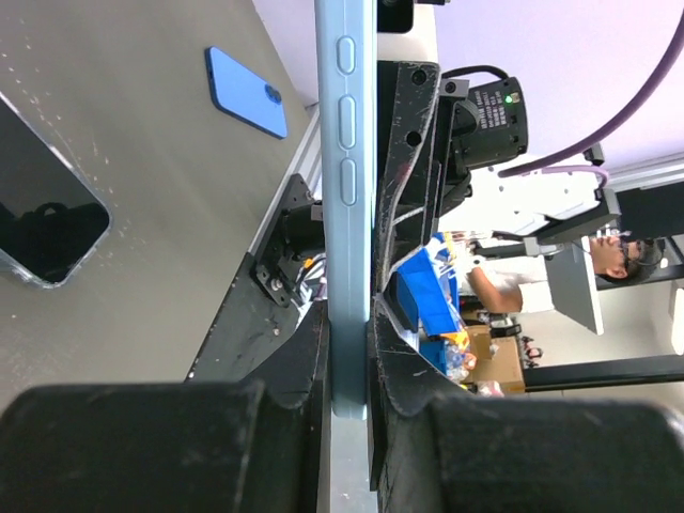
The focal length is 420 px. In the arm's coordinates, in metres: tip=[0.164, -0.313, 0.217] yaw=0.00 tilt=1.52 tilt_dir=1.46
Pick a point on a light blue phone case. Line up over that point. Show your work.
Light blue phone case: at (345, 21)
Where the gripper would land: (13, 382)
Offset right in the image ≈ -0.078 m, ignoring height (the point only appears right of the landing spot because of the viewpoint)
Offset up in the image ≈ 0.028 m
Image right, in the arm's axes = (cos(yaw), sin(yaw)) = (cos(0.00), sin(0.00)) = (1.000, 0.000)
Image up, in the arm's axes = (-sin(yaw), cos(yaw)) = (0.000, 1.000)
Move = offset right × image right + offset up × image up = -0.078 × (1.000, 0.000) + 0.028 × (0.000, 1.000) = (-0.078, 0.028) m
New position = tip + move = (0.164, -0.313) + (-0.078, 0.028) = (0.086, -0.285) m
Distance to move = √((-0.078)² + 0.028²) = 0.083 m
Already lined up (within 0.02 m)? 0.083 ≥ 0.02, so no
